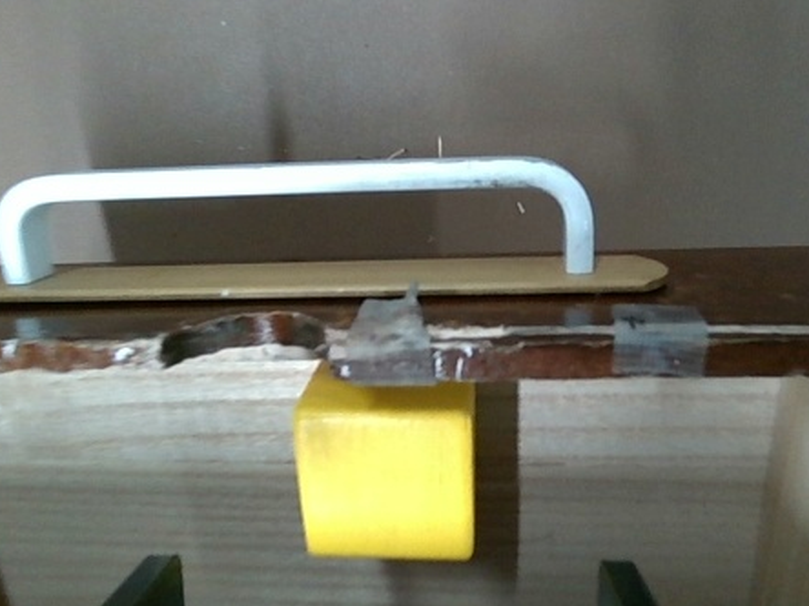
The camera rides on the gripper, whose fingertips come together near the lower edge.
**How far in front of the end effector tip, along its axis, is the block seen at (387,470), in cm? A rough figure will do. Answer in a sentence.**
Moving straight along its axis, the tool tip reaches the level of the block seen at (387,470) after 3 cm.

